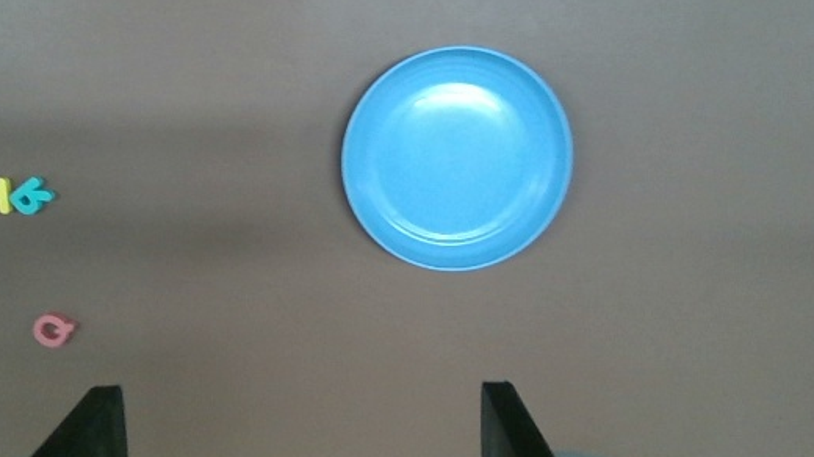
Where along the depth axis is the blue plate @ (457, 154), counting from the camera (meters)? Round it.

about 0.54 meters

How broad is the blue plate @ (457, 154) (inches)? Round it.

about 8 inches

